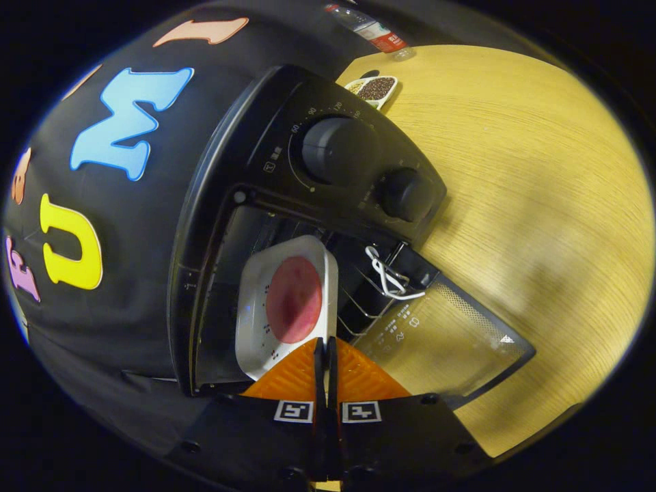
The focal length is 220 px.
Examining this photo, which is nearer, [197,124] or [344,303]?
[344,303]

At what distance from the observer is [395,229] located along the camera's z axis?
15.5cm

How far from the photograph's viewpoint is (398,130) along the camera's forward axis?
114 millimetres

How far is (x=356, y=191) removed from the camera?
0.118m

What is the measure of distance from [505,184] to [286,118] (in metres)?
0.200

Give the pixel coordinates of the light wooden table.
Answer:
(538, 205)

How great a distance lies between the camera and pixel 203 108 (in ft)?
1.193

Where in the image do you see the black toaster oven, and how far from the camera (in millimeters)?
(272, 137), 83 millimeters

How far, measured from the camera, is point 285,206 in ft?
0.345

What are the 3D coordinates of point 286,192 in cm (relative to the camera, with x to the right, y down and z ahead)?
(-2.0, -2.9, 10.1)

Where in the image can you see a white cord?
(388, 277)

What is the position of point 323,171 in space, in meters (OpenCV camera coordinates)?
(-0.002, -0.039, 0.096)

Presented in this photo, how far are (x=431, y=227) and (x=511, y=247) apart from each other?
8.7 cm

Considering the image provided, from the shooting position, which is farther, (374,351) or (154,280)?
(154,280)

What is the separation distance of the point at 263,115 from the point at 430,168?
12.7 cm

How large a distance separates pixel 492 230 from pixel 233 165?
0.658ft

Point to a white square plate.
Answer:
(262, 328)

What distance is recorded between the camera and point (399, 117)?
272 millimetres

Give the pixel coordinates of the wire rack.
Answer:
[361, 307]

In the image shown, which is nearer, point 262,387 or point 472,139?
point 262,387

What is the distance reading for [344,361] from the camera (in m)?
0.106

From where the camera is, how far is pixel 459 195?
188 millimetres
